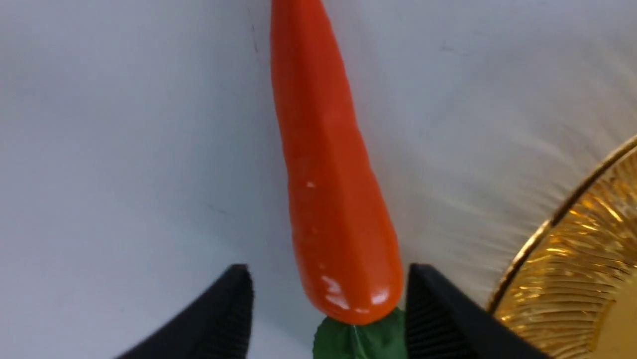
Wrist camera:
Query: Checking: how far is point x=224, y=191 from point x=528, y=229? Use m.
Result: 0.141 metres
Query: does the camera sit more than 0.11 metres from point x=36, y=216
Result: Yep
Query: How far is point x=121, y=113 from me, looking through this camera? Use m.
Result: 0.198 metres
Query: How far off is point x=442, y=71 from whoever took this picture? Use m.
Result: 0.198 metres
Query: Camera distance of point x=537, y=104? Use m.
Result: 0.201 metres
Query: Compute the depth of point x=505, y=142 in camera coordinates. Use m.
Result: 0.203 metres
